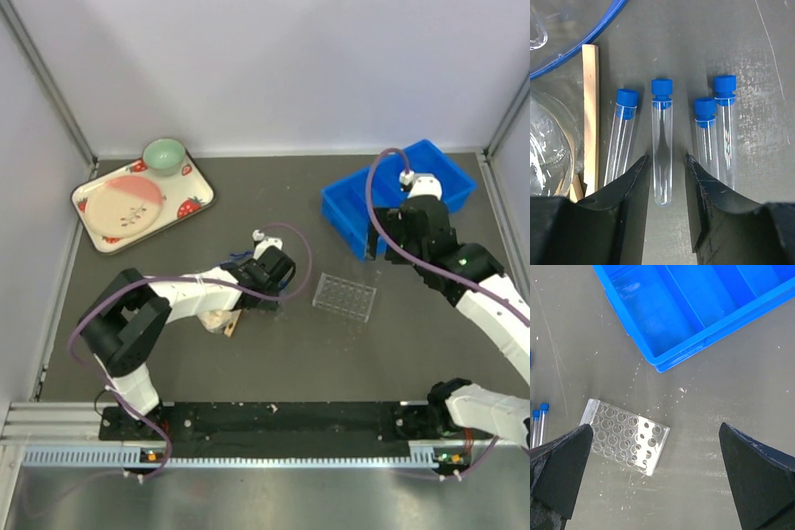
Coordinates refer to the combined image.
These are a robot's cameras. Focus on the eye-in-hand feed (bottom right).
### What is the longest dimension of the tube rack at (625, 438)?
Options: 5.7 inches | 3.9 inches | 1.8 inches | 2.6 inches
5.7 inches

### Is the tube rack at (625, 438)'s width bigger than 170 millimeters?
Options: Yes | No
No

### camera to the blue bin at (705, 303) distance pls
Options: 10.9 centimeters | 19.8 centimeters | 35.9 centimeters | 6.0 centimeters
35.9 centimeters

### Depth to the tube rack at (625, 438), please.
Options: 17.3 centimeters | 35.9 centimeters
35.9 centimeters

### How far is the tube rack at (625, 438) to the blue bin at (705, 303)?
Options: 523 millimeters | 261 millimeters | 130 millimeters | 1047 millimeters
261 millimeters

